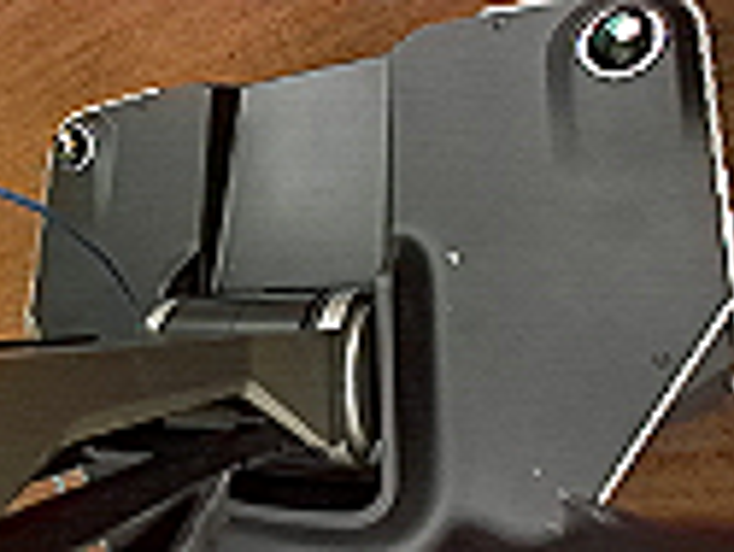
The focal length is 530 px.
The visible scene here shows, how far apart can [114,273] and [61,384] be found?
38.0cm

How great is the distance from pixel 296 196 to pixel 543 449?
0.31 meters

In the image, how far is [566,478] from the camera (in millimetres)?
384

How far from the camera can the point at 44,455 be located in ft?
0.54

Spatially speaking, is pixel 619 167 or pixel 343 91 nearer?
pixel 619 167

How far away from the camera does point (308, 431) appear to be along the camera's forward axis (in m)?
0.32

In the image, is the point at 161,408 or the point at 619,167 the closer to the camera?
the point at 161,408

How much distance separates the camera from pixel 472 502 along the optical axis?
1.290ft

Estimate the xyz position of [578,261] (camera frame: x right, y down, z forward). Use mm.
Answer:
(152, -11, 402)

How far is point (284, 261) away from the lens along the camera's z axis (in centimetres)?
50.3

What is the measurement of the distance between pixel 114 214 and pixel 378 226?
0.943ft

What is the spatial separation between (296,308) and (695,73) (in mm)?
326

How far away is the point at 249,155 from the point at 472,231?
0.25 meters

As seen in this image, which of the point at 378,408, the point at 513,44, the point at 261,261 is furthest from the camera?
the point at 261,261

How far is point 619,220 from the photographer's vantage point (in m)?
0.40

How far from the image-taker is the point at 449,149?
0.44 m

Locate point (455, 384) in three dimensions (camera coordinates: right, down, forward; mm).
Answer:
(65, 81, 404)

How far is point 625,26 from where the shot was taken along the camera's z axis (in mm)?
400

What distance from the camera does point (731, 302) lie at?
369 millimetres

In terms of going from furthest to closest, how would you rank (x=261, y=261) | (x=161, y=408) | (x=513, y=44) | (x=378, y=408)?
(x=261, y=261), (x=513, y=44), (x=378, y=408), (x=161, y=408)

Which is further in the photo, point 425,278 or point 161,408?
point 425,278

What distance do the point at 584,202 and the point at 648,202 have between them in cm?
4.1

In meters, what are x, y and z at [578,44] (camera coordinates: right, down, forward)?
(0.158, -0.175, 0.417)
